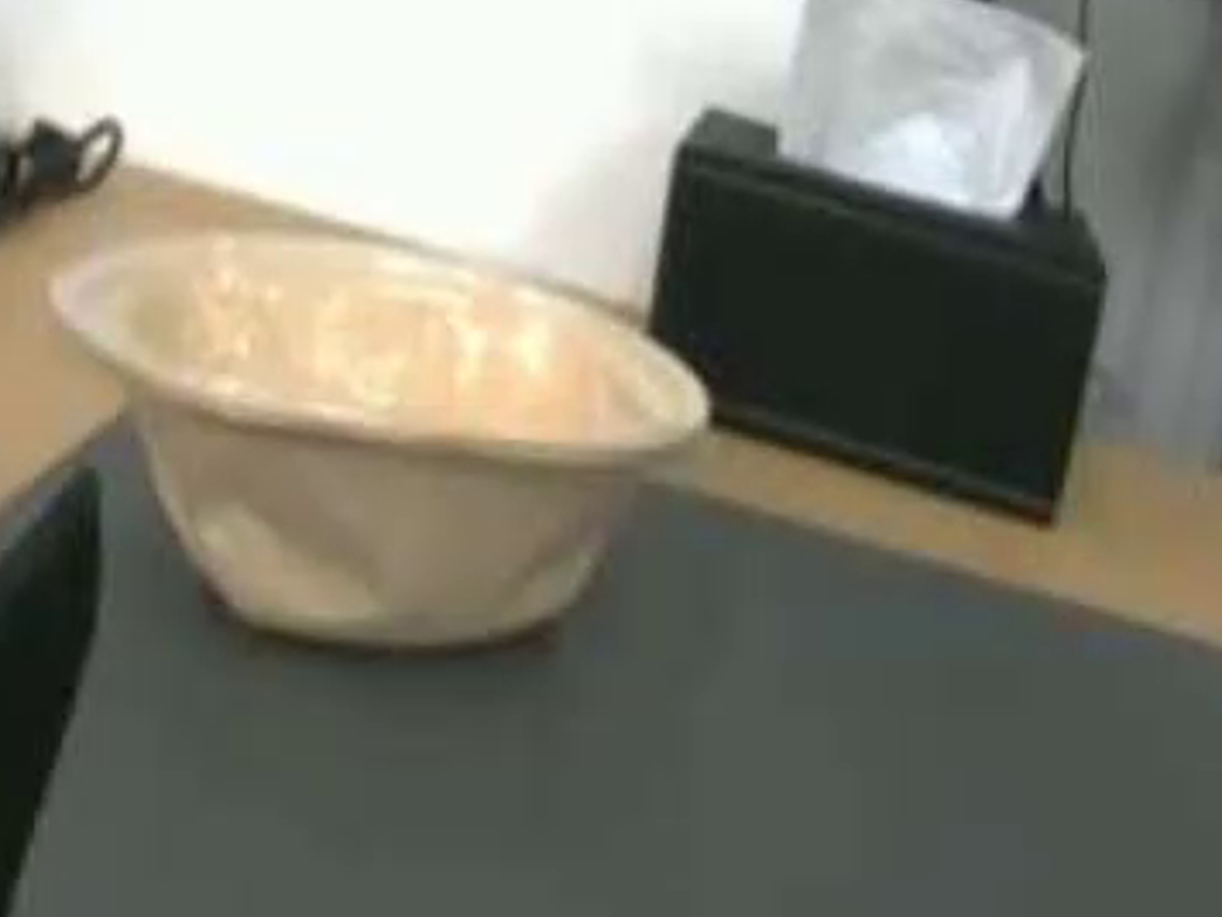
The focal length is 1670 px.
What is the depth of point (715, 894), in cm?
46.1
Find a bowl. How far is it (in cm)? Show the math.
Position in the image: (382, 431)
Opposite edges: (124, 417), (656, 476)
Size in the image = sqrt((656 - 124)^2 + (476 - 417)^2) = 535 px
Actual size ≈ 16.2 cm
Depth = focal length * actual size / size in the image = 1670 * 16.2 / 535 = 50.6 cm
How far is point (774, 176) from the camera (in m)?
0.755
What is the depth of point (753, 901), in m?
0.461
